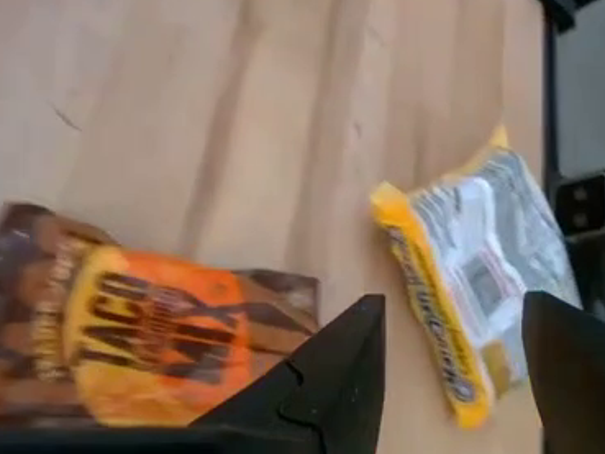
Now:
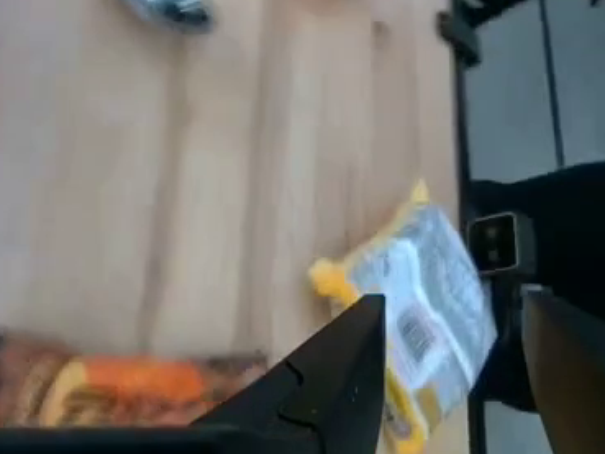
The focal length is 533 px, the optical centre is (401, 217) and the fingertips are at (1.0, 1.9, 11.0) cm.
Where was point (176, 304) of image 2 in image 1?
[226, 211]
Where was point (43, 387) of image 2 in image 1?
[75, 266]
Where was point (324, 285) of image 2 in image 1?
[388, 215]
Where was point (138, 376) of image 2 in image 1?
[177, 274]
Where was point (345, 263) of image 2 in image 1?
[412, 195]
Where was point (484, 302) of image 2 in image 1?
[566, 265]
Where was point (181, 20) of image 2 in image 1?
out of view
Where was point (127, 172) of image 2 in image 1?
[188, 74]
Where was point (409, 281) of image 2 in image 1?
[482, 226]
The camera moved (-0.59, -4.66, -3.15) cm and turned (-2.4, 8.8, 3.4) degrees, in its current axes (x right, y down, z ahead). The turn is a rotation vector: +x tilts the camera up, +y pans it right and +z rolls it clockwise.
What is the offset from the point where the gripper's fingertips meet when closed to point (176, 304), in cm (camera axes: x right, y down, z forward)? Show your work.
In image 1: (226, 211)
Lens distortion: small
With the camera's turn undone = (226, 211) rotated by (2.4, -8.8, -3.4) degrees = (129, 201)
Parallax in y = 201 - 304 = -103 px
Pixels from centre = 201 - 217 = -16 px
Depth = (focal length × move down - pixels from centre × move ahead) / parallax = (533 × (-4.66) - (-16) × (-3.15)) / (-103) = (-2483.78 - 50.4) / (-103) = -2534.18 / (-103) = 24.6 cm
Right of the camera = (x - centre x) × depth / focal length = (176 - 401) × 24.6 / 533 = -10.4 cm
Down from the camera = (y - centre y) × depth / focal length = (304 - 217) × 24.6 / 533 = 4.0 cm
From the fingertips = (right, down, depth) - fingertips = (-10.4, 4.0, 24.6) - (1.0, 1.9, 11.0) = (-11.4, 2.1, 13.6) cm
If I closed now, would that point be between the fingertips? no
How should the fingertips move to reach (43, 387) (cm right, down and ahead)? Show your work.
In image 1: (75, 266)
Lens distortion: small
With the camera's turn undone = (75, 266) rotated by (2.4, -8.8, -3.4) degrees = (-45, 272)
Parallax in y = 272 - 387 = -115 px
Pixels from centre = 272 - 217 = 55 px
Depth = (focal length × move down - pixels from centre × move ahead) / parallax = (533 × (-4.66) - 55 × (-3.15)) / (-115) = (-2483.78 - (-173.25)) / (-115) = -2310.53 / (-115) = 20.1 cm
Right of the camera ≈ -13.7 cm
Down from the camera ≈ 6.5 cm
From the fingertips = (right, down, depth) - fingertips = (-13.7, 6.5, 20.1) - (1.0, 1.9, 11.0) = (-14.7, 4.6, 9.1) cm
If I closed now, would that point be between the fingertips? no
